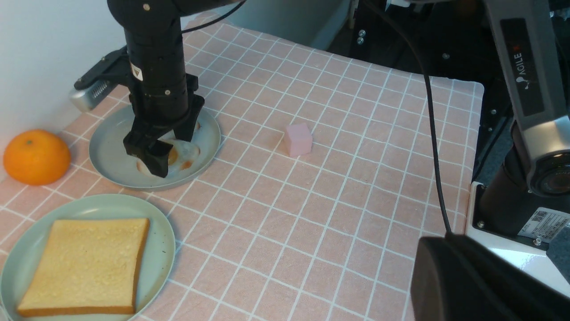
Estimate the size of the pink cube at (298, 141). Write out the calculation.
Actual size ~ 5.1 cm
Edges: (293, 124), (303, 154)
Apparent size = sqrt((303 - 293)**2 + (154 - 124)**2) = 32 px
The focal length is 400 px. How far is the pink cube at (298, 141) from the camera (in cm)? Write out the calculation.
Distance from the camera = focal length * actual size / apparent size = 400 * 5.1 / 32 = 63.7 cm
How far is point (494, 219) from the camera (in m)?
0.52
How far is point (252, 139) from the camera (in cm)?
67.2
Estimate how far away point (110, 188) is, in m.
0.57
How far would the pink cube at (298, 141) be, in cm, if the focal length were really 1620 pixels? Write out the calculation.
Distance from the camera = focal length * actual size / apparent size = 1620 * 5.1 / 32 = 258.2 cm
